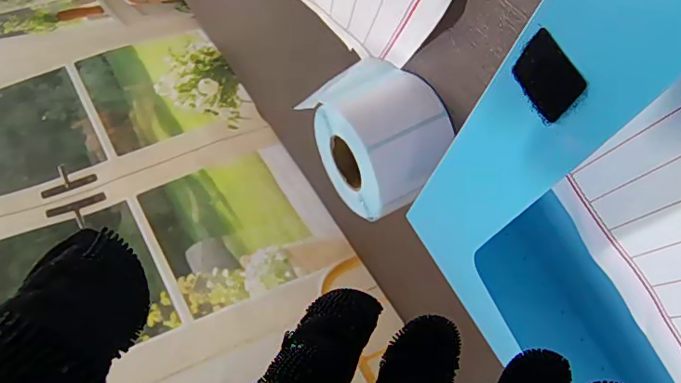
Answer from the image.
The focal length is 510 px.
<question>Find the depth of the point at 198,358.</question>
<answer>50.1 cm.</answer>
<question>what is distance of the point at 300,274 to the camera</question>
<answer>57.8 cm.</answer>
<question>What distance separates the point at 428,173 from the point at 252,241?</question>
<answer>31.6 cm.</answer>
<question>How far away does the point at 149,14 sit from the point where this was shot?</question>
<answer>84.9 cm.</answer>
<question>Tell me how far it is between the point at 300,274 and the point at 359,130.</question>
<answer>29.7 cm.</answer>
